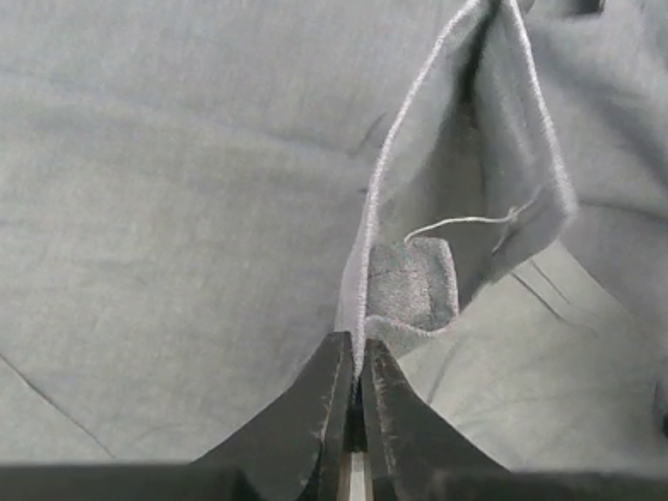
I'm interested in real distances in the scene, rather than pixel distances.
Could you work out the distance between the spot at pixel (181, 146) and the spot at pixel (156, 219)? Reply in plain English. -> Just about 0.039 meters.
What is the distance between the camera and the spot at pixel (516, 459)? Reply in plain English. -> Around 0.342 meters.
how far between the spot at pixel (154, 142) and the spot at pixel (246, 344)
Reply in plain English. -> Straight line: 0.112 meters.
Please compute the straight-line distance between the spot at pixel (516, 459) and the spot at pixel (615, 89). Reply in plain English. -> About 0.191 meters apart.
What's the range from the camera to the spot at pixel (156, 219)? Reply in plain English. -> Approximately 0.343 meters.
